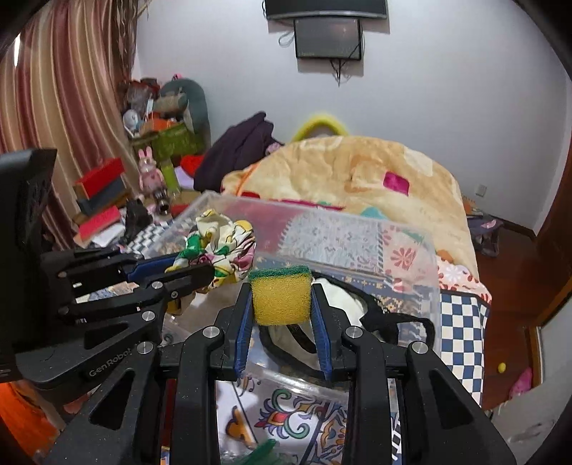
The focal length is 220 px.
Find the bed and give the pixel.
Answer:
(461, 333)

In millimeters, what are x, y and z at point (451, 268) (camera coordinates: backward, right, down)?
(-247, 250, 45)

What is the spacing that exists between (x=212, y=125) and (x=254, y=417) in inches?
73.07

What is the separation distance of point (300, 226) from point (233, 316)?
18.7cm

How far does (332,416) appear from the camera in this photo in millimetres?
132

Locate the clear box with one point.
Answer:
(411, 258)

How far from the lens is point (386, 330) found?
5.11 inches

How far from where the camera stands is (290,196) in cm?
62.5

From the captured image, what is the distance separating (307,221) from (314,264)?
0.051 metres

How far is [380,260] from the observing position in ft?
0.784

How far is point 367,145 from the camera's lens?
64.3cm

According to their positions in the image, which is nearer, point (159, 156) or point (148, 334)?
point (148, 334)

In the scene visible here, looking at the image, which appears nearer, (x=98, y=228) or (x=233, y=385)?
(x=233, y=385)

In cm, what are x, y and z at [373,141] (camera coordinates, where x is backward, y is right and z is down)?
(-64.6, 31.6, -32.1)

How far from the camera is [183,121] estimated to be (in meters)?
1.401

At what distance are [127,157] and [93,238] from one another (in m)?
1.028

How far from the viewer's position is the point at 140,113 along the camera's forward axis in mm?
1365

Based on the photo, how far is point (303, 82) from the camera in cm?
116.6

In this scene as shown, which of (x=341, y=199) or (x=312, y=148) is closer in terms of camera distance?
(x=341, y=199)
